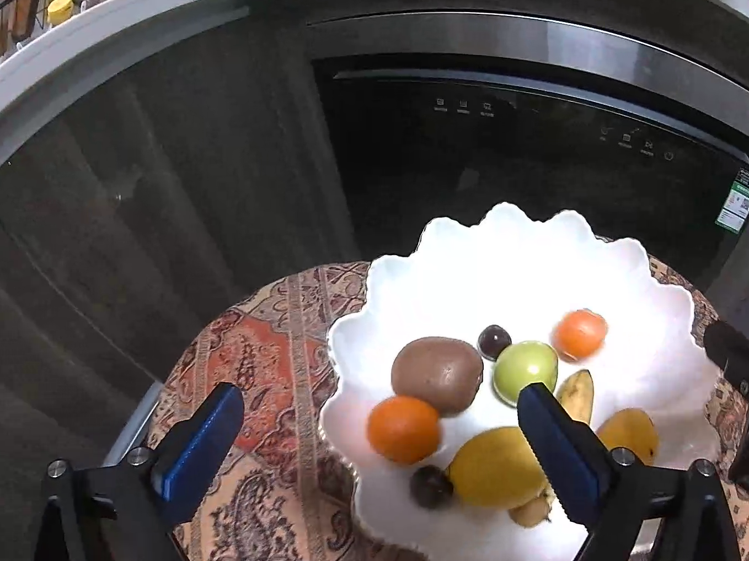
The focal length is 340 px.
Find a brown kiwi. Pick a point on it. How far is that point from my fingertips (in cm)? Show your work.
Where the fingertips would meet: at (380, 377), depth ≈ 13.1 cm
Brown kiwi: at (435, 374), depth ≈ 20.7 cm
Ahead = object depth - fingertip depth = 20.7 - 13.1 = 7.6 cm
Right of the fingertips ≈ 3.5 cm
Down from the fingertips ≈ 1.9 cm
Distance = √(ahead² + right² + down²) = √(7.6² + 3.5² + 1.9²) = 8.6 cm
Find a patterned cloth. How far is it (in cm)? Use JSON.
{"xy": [274, 356], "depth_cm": 29.6}
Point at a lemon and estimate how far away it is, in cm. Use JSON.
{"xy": [495, 467], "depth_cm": 16.1}
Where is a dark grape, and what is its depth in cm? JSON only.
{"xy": [430, 487], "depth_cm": 17.7}
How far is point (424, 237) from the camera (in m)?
0.269
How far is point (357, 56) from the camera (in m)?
0.345
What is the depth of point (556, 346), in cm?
24.9
